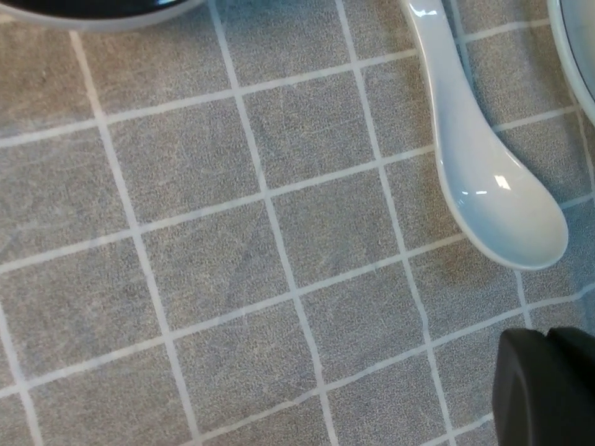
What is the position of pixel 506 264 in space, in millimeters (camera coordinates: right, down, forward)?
(78, 16, 204)

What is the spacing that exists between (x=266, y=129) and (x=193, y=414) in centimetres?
10.9

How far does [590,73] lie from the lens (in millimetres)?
229

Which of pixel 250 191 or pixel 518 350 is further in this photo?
pixel 250 191

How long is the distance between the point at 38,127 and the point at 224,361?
10.3 centimetres

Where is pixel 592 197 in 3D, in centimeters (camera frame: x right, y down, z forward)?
(13.5, -1.2, 25.1)

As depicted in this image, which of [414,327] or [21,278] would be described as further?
[414,327]

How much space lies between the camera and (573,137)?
247 millimetres

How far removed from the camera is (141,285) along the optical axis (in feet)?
0.660

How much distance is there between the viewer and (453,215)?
21.4 cm

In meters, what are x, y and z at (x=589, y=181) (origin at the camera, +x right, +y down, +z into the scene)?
(0.133, -0.019, 0.251)

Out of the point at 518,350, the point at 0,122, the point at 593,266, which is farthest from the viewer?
the point at 593,266

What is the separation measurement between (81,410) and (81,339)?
2.4 cm

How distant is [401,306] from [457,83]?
94 mm

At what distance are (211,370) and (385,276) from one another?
0.077m

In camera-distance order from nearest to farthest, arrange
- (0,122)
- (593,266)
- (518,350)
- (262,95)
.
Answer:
(518,350) < (0,122) < (262,95) < (593,266)

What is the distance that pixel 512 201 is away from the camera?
21.8cm

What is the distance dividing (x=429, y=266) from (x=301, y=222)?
0.058 metres

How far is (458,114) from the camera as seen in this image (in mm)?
227

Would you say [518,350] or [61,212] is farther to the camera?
[61,212]

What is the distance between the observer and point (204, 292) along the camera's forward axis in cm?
20.6

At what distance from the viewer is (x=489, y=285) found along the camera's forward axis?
0.778ft

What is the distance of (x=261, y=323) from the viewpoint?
0.212 m
